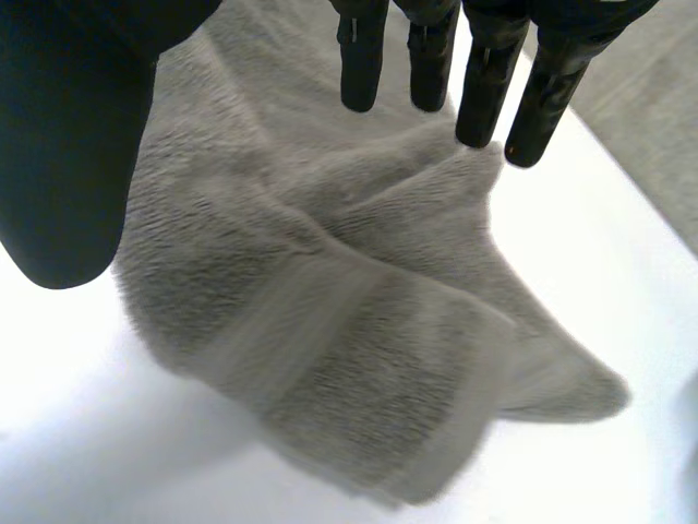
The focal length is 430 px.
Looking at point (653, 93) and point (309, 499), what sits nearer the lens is point (309, 499).
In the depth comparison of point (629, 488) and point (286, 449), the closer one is point (286, 449).
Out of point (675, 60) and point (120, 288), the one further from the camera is point (675, 60).
